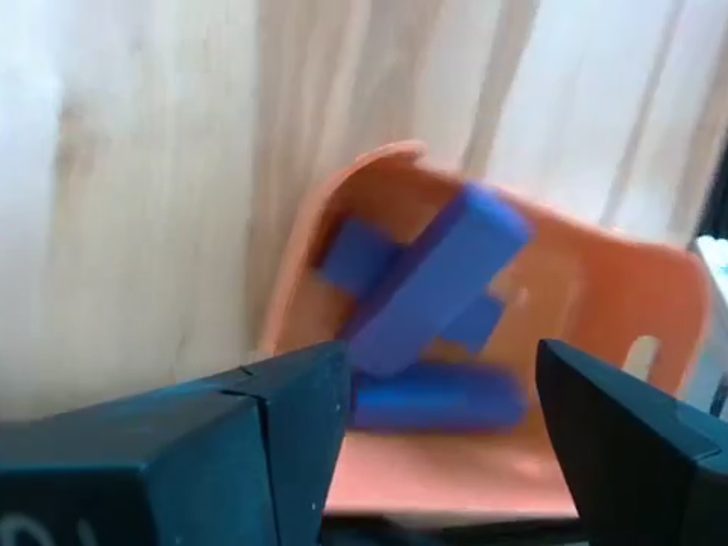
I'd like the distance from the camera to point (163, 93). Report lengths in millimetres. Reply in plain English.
Seen from the camera, point (163, 93) lies at a depth of 158 millimeters.
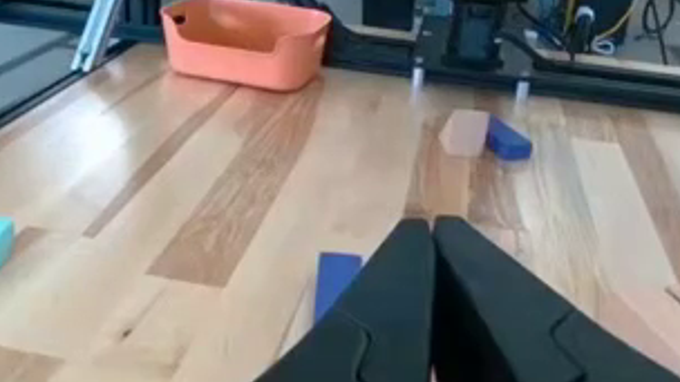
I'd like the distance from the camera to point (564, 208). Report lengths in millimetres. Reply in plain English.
Seen from the camera, point (564, 208) lies at a depth of 534 millimeters.
